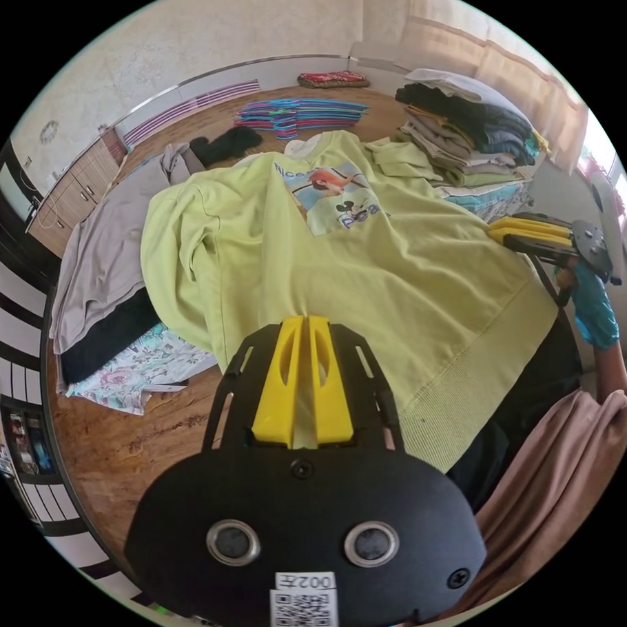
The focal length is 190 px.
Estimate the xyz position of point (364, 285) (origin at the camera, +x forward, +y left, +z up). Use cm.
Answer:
(20.5, -5.6, 3.0)

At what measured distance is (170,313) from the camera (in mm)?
241

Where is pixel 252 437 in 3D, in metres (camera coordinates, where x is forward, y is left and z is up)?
(0.059, 0.022, -0.045)

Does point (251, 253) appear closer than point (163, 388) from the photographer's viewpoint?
Yes

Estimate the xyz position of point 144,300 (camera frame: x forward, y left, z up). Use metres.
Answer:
(0.241, 0.272, 0.022)

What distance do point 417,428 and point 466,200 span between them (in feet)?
1.91

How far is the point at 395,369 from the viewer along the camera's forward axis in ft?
0.50

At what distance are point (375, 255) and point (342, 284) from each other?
0.07 metres

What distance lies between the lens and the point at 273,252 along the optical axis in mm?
211

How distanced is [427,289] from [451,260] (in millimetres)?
55

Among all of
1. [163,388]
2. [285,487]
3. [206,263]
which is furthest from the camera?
[163,388]

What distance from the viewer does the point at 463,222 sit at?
0.20 meters

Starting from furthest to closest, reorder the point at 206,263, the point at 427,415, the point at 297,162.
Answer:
1. the point at 297,162
2. the point at 206,263
3. the point at 427,415

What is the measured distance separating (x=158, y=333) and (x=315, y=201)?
34.1 cm

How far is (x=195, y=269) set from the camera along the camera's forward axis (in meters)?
0.22

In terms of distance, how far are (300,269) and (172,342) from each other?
298mm

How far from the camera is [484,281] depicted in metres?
0.17

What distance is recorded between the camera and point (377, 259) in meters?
0.23

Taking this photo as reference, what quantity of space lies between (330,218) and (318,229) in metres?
0.02

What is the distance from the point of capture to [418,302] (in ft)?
0.62

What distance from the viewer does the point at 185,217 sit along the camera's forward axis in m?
0.23

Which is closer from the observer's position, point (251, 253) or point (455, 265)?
point (455, 265)

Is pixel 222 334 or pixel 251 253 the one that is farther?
pixel 251 253
